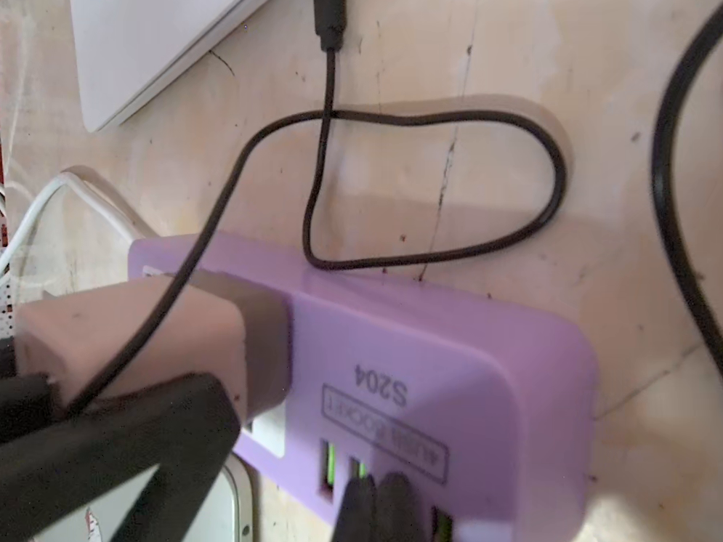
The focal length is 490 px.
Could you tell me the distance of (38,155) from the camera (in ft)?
1.137

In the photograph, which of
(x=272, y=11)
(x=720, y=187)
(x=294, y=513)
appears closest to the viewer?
(x=720, y=187)

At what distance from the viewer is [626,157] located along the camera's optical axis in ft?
0.288

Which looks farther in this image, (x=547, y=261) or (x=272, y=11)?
(x=272, y=11)

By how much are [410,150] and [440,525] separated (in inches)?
3.05

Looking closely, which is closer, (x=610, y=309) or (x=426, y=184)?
(x=610, y=309)

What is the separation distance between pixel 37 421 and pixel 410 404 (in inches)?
2.55

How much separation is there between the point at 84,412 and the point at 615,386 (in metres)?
0.096

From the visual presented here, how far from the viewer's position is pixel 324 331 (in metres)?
0.107

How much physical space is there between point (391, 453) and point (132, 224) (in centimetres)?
19.5

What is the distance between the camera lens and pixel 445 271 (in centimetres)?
11.8

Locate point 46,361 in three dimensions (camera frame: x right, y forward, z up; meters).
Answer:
(-0.056, 0.089, -0.015)

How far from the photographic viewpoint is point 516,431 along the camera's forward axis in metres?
0.078

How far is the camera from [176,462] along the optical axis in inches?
3.52

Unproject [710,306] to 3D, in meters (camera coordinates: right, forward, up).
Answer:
(0.059, 0.082, -0.006)

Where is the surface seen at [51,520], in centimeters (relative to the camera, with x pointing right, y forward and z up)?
(-4.4, 7.3, -3.3)

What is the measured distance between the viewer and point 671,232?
0.083m

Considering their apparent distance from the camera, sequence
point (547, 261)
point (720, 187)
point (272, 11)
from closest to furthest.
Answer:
point (720, 187)
point (547, 261)
point (272, 11)

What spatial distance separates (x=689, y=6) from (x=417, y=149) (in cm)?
6.0

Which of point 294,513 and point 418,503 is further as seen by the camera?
point 294,513

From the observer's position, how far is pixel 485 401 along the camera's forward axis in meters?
0.081

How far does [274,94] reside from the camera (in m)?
0.156

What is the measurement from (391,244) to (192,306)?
5.2cm
